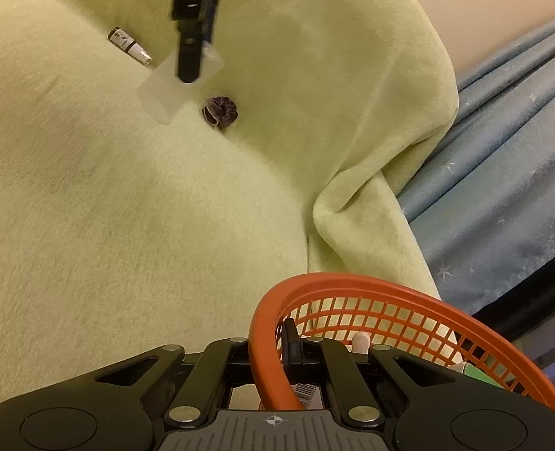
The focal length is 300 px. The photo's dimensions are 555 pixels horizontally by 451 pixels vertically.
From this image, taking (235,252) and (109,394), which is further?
(235,252)

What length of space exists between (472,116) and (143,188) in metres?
0.579

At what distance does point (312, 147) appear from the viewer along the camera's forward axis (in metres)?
0.585

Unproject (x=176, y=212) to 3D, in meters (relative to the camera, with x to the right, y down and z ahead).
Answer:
(-0.120, -0.017, 0.354)

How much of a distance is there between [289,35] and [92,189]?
41.3cm

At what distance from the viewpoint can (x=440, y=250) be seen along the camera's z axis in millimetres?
513

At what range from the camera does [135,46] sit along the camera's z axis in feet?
1.343

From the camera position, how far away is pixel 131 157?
34.0cm

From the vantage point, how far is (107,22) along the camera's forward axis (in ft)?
1.306

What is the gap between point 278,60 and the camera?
19.60 inches

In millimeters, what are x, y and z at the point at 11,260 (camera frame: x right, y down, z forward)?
(-196, 20, 163)

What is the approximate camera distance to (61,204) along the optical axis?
0.225 m

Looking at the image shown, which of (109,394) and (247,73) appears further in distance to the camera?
(247,73)

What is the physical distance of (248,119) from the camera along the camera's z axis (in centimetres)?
56.9

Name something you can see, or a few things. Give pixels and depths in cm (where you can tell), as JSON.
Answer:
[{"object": "basket", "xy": [271, 338]}, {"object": "cup", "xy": [164, 92]}, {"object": "small bottle", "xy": [129, 46], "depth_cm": 40.7}]

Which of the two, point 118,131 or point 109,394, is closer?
point 109,394

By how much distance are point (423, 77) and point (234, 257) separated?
43.4 cm

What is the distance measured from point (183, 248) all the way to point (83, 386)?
0.919ft
